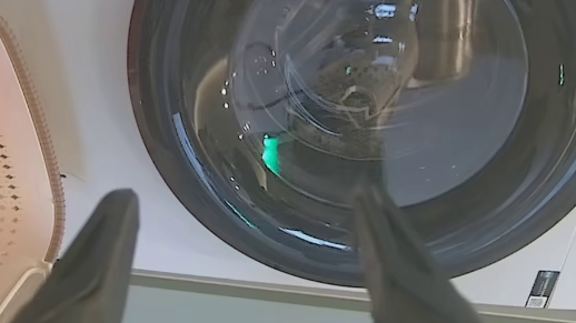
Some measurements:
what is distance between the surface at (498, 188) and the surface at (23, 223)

51.2cm

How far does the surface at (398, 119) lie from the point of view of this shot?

59.9cm

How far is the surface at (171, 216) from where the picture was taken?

70.7cm

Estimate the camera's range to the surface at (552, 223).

58.9cm

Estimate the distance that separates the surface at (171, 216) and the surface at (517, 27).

45.6cm

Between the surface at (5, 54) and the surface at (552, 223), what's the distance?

57.1cm

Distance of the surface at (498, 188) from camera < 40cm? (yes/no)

no

